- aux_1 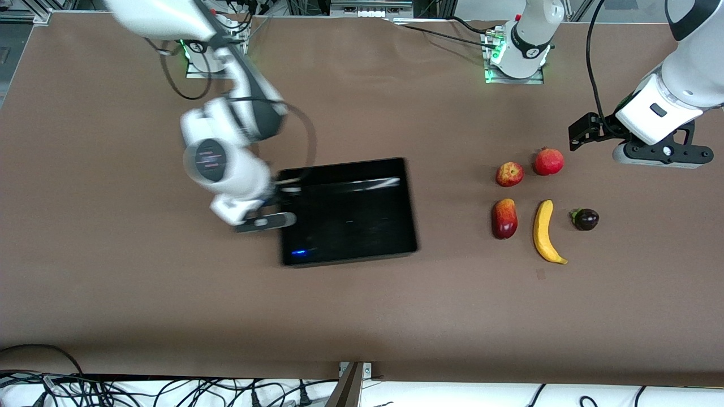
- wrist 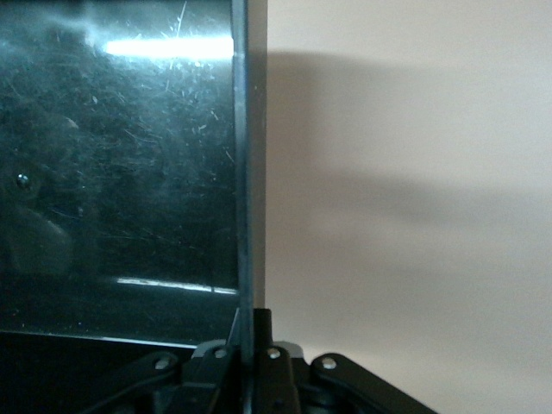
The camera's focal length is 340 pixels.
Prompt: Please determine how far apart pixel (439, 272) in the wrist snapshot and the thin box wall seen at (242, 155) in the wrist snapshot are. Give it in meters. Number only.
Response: 0.272

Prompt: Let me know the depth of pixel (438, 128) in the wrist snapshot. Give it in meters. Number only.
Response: 0.275

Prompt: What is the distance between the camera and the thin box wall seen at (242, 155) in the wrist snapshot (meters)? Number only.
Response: 0.097

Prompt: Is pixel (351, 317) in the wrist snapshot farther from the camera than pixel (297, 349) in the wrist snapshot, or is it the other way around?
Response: pixel (351, 317) in the wrist snapshot

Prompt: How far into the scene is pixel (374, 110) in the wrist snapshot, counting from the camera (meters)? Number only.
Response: 0.278

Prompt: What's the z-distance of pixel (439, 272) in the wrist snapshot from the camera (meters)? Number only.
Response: 0.305

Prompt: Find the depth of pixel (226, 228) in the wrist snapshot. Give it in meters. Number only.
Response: 0.200

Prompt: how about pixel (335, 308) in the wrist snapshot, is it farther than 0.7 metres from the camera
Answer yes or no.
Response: no

